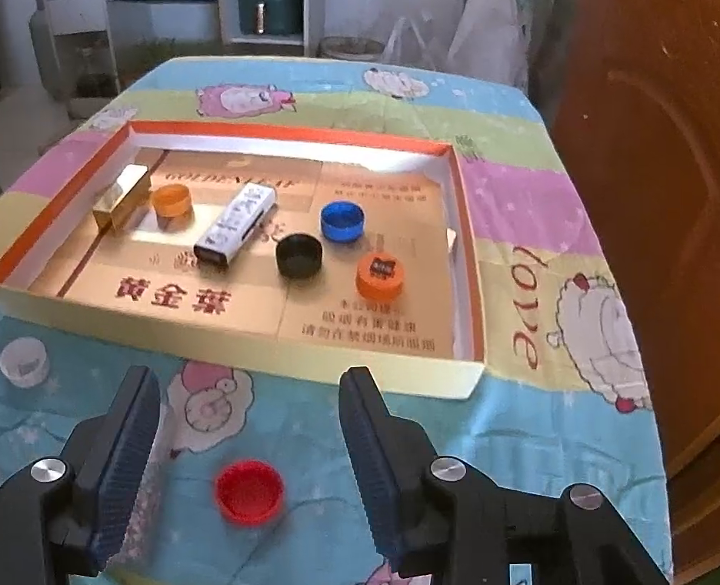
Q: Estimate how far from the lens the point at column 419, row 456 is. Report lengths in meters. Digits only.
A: 0.09
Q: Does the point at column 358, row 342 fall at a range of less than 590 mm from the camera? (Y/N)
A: Y
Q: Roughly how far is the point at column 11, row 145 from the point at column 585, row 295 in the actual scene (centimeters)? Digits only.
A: 226
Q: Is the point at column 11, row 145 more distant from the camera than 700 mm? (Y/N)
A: Y
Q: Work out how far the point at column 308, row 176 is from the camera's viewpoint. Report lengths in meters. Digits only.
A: 0.38
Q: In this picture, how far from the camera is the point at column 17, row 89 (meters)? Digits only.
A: 2.12
